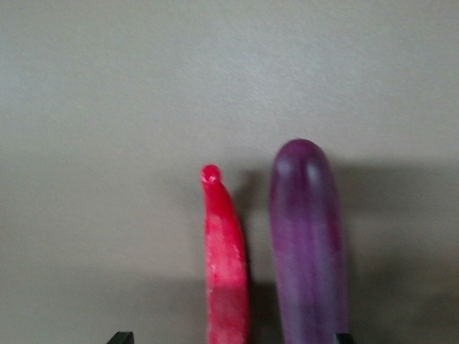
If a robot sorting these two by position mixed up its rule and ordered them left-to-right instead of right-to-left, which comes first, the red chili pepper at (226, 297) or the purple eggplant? the red chili pepper
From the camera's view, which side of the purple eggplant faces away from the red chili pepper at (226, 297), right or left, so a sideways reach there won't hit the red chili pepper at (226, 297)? right
